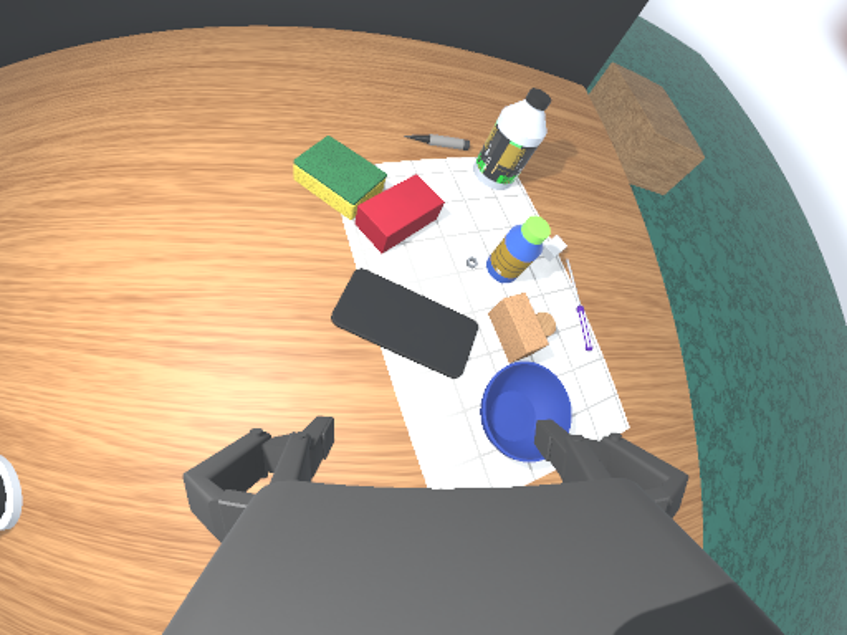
Query: The box at (516, 328) is the target. How far do I shift sideways and vertically to align? Give it in cm.
Result: 10.2 centimetres to the right and 0.1 centimetres up to line up with the box at (516, 328).
Query: The phone is the target. How far do I shift sideways and vertically to align? Give it in cm.
Result: 1.7 centimetres to the left and 0.5 centimetres up to line up with the phone.
Query: The point at (483, 444) is the target. How far do I shift sideways and vertically to align? Give it in cm.
Result: 6.6 centimetres to the right and 12.1 centimetres down to line up with the point at (483, 444).
Query: The cylinder is the target. How far do I shift sideways and vertically to align? Give it in cm.
Result: 14.9 centimetres to the right and 0.1 centimetres up to line up with the cylinder.
Query: The box at (397, 212) is the target. How far do I shift sideways and vertically to align? Give it in cm.
Result: 2.7 centimetres to the left and 12.9 centimetres up to line up with the box at (397, 212).
